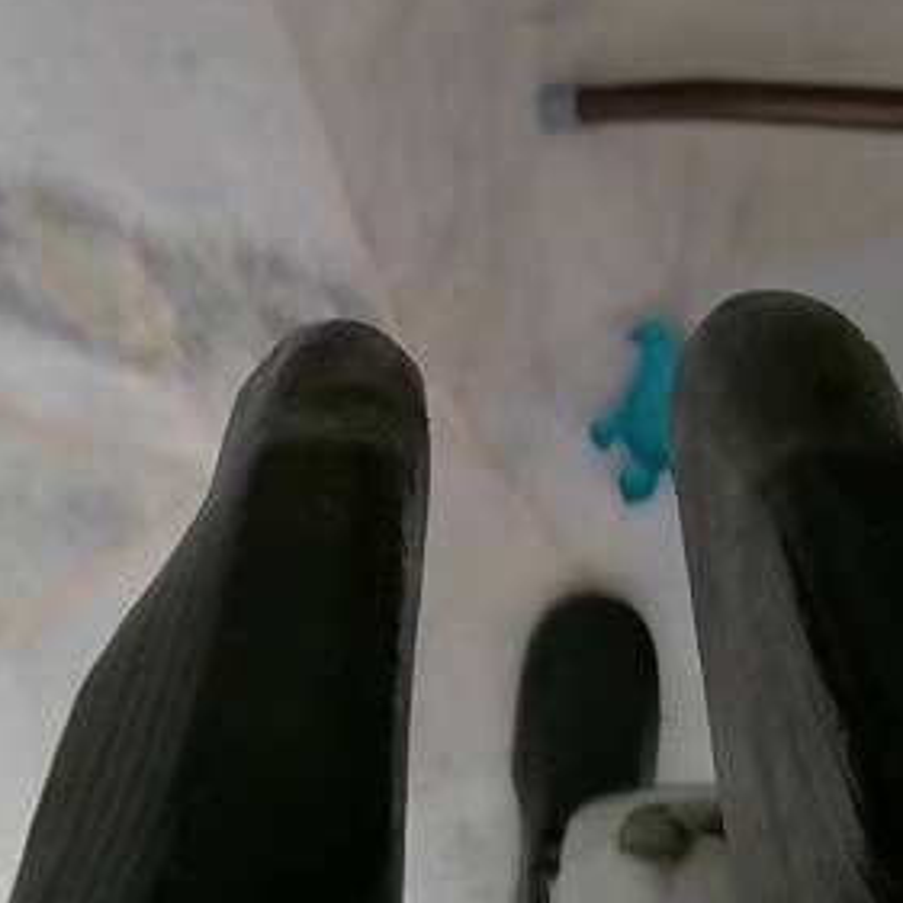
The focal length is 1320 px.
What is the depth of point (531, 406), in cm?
67.0
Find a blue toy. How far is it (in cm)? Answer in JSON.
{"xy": [634, 425], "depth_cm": 66.9}
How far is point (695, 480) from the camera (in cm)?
9.3
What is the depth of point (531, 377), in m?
0.67
